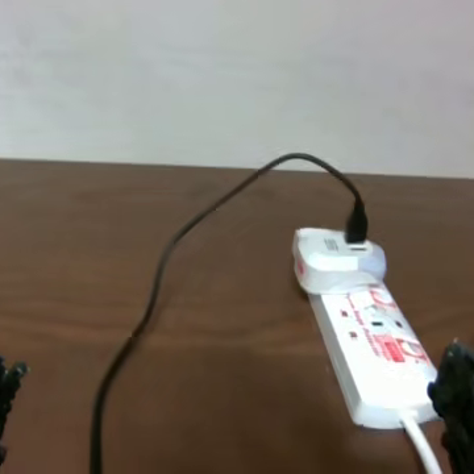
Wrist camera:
Query: Trimming one side off the image so that the white adapter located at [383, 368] is cut out, which side goes, the left or right?
Result: right
Query: Is a rightward sweep from the image centre the one that risks meeting the white adapter?
Result: yes
